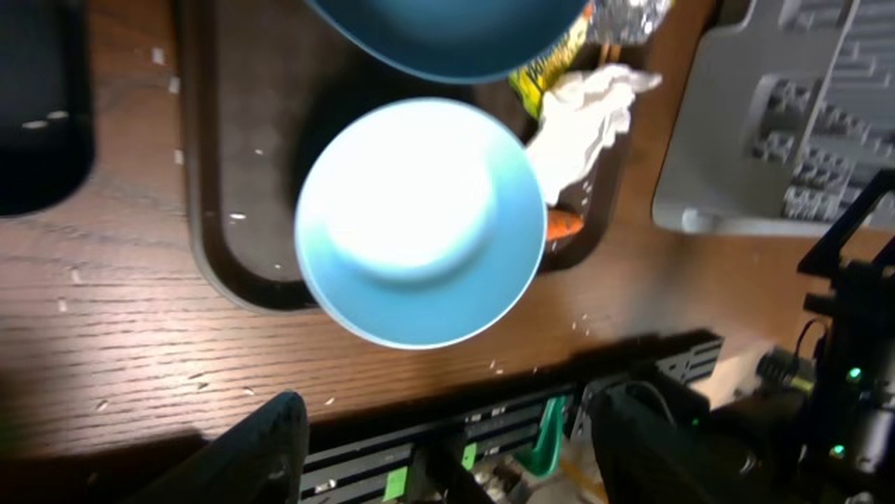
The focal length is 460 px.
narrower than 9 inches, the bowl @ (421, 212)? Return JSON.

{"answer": true}

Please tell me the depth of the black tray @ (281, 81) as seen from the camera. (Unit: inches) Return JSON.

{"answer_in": 8.4}

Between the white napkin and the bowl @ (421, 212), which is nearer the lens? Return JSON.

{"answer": "bowl"}

